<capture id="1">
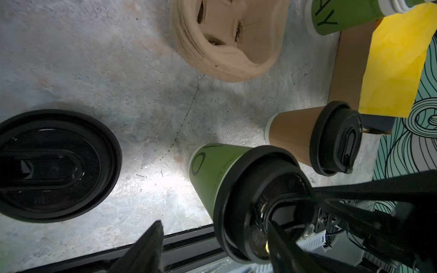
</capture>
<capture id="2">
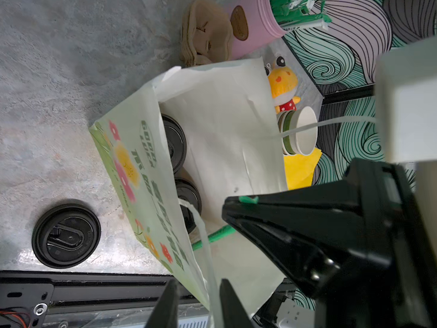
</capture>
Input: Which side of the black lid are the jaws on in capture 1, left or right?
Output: Right.
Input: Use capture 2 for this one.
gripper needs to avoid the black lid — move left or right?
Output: Right.
